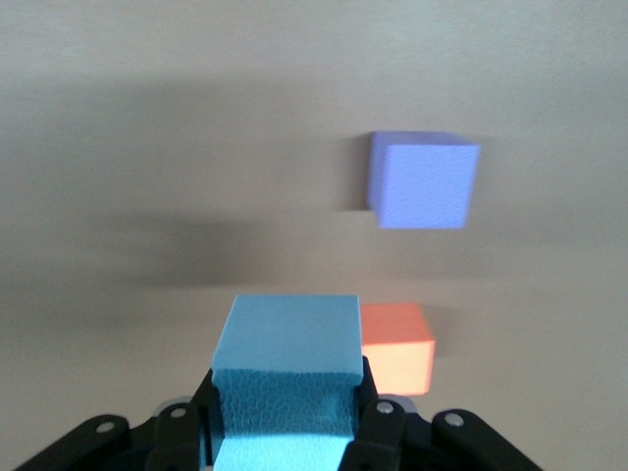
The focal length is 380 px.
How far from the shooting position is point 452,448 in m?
0.098

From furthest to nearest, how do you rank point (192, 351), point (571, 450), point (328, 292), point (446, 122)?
point (571, 450)
point (192, 351)
point (328, 292)
point (446, 122)

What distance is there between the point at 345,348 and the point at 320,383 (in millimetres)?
17

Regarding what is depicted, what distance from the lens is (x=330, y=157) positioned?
0.310 metres

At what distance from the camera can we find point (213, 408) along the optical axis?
0.413 feet

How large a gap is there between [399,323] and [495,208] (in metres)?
0.133

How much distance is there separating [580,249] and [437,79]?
21.6 cm

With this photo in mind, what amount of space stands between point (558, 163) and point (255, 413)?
31.7 centimetres

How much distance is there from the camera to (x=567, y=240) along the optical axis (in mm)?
351

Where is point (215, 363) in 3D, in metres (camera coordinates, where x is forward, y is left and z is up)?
(0.139, 0.037, -0.046)

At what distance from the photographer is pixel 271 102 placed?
291 mm

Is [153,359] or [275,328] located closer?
[275,328]

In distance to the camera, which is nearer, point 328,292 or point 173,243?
point 173,243

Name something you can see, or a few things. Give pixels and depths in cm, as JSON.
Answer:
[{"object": "blue block", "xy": [287, 368], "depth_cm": 14.2}, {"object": "purple block", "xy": [424, 182], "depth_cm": 26.0}, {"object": "orange block", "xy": [397, 346], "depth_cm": 32.2}]

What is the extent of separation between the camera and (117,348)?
1.257 ft

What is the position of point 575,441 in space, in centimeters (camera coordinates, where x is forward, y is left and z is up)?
(46.8, -32.2, -25.4)

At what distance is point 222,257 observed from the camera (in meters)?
0.345

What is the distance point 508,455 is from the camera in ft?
0.300
